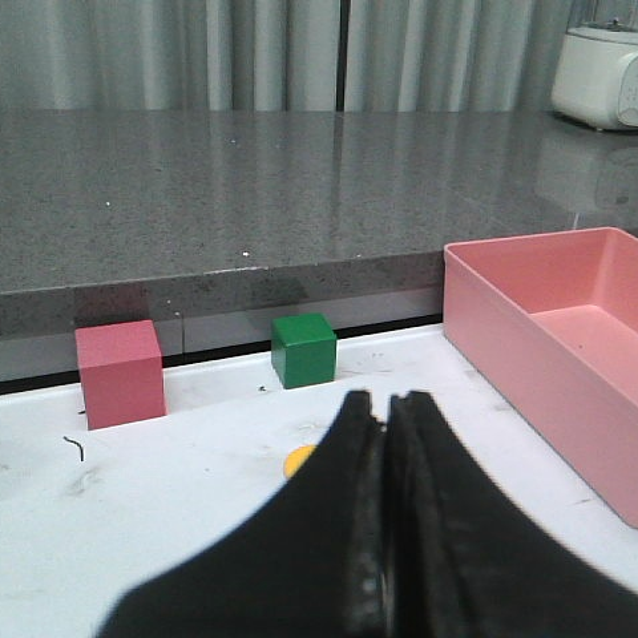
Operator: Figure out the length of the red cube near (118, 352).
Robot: 79 millimetres
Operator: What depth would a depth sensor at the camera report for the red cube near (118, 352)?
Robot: 515 millimetres
